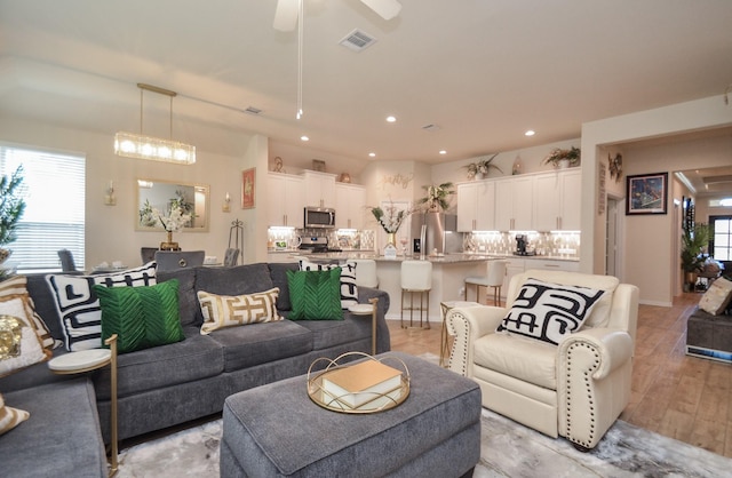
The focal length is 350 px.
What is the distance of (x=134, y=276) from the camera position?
2260 mm

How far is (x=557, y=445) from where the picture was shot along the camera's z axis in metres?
2.00

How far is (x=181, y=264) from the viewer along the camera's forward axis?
3846 millimetres

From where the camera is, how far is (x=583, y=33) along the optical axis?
2.88 meters

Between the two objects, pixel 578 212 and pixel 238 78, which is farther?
pixel 578 212

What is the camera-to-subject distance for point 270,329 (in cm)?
252

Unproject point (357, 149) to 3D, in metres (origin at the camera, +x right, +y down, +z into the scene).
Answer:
(-0.17, -1.76, 6.83)

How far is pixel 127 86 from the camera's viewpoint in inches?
163

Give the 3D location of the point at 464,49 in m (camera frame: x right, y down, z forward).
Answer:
(0.90, -1.71, 3.15)

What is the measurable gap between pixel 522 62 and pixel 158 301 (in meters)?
3.69

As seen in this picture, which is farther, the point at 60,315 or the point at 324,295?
the point at 324,295

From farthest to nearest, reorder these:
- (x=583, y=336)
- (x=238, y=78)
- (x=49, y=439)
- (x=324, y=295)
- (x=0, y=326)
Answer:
(x=238, y=78) > (x=324, y=295) > (x=583, y=336) > (x=0, y=326) > (x=49, y=439)

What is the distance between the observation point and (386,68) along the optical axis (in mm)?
3521

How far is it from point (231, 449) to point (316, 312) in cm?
144

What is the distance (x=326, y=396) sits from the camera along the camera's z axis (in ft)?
4.94

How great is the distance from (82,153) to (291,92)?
3.40 m

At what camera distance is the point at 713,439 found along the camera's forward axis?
6.89 ft

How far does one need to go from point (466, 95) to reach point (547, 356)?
321 cm

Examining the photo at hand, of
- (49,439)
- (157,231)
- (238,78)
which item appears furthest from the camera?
(157,231)

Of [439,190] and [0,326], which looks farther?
[439,190]

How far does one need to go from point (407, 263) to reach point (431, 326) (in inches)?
37.4

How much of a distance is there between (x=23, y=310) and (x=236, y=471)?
1.32m

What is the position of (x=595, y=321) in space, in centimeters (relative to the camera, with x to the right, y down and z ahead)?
(155, 56, 234)
